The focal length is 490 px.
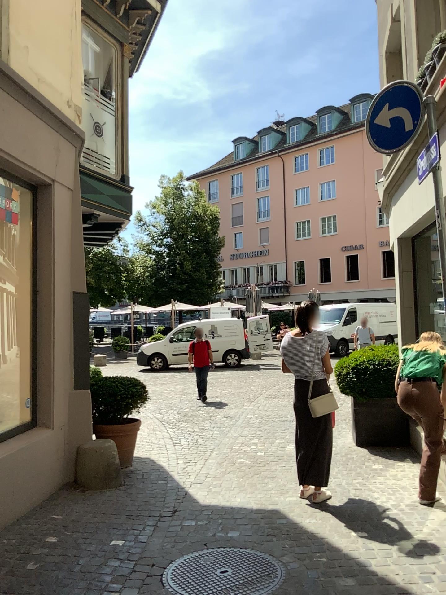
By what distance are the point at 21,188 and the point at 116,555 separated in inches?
122

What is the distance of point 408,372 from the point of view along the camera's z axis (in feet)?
13.1

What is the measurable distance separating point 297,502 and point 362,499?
524 mm

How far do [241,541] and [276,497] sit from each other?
95 cm

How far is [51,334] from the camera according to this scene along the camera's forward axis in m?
4.59

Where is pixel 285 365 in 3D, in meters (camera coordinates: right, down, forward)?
(0.55, 0.61, 4.38)

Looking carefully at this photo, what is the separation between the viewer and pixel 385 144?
157 inches

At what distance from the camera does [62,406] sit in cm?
465

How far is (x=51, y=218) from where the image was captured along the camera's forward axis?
181 inches

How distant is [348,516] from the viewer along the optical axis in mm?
3688

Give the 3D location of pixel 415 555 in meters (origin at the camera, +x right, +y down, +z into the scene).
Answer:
(1.16, 1.57, 2.99)

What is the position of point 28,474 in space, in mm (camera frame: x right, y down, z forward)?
(-1591, 1446, 4004)

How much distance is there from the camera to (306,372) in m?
4.25

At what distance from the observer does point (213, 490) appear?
14.5 feet

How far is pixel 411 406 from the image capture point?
13.1 feet

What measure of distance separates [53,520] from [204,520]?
3.87 ft

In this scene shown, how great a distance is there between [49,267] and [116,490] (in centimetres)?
214

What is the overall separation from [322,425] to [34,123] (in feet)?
11.9
